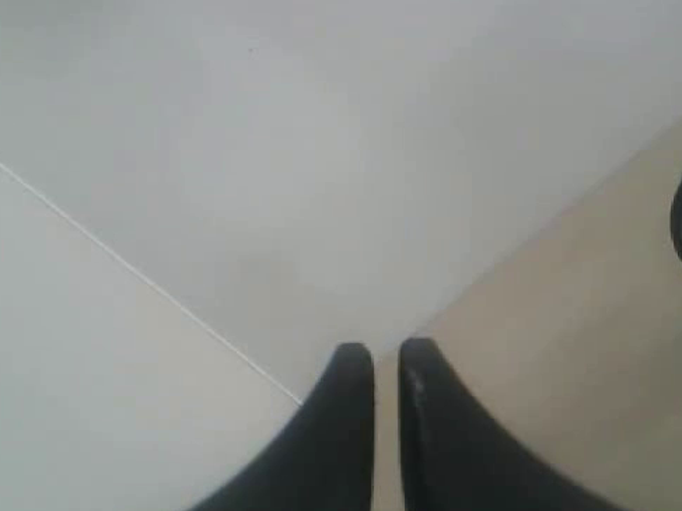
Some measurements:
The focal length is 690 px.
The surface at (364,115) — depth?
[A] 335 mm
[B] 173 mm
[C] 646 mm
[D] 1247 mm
C

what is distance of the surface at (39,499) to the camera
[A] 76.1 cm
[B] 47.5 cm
A

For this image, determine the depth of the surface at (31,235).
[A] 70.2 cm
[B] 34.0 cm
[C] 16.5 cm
A

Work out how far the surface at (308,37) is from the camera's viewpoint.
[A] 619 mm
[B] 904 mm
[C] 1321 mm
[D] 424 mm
A

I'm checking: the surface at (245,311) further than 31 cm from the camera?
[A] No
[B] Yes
B

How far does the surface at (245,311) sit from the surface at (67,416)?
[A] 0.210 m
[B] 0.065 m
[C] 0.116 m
A

